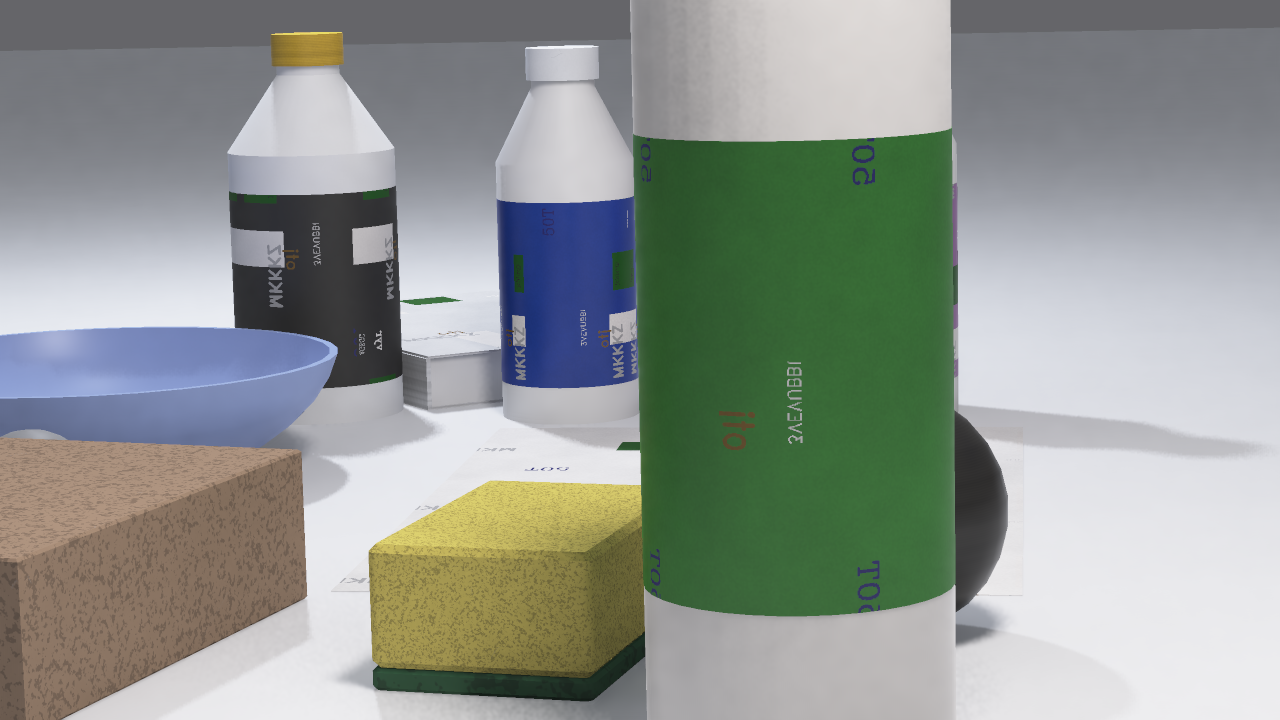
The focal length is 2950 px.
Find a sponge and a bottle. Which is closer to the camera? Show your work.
Sponge: pixel (512, 593), depth ~ 76.6 cm
Bottle: pixel (320, 228), depth ~ 120.2 cm
Depths: 76.6 < 120.2
Closer: sponge
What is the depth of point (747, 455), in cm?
67.9
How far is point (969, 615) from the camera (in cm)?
85.1
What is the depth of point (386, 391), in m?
1.23
